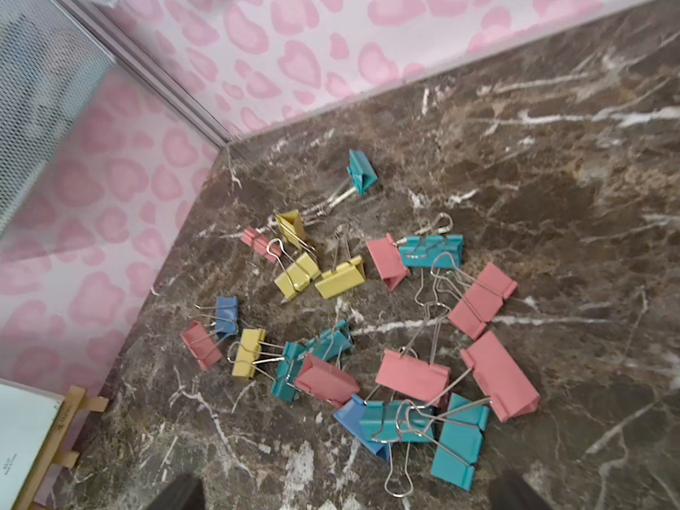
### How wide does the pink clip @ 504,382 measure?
~2.8 cm

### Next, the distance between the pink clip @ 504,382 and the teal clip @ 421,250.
~11.7 cm

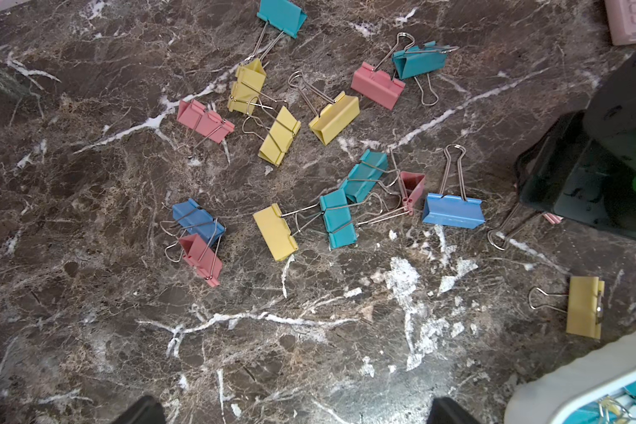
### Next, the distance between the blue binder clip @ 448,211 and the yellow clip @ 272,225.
~17.0 cm

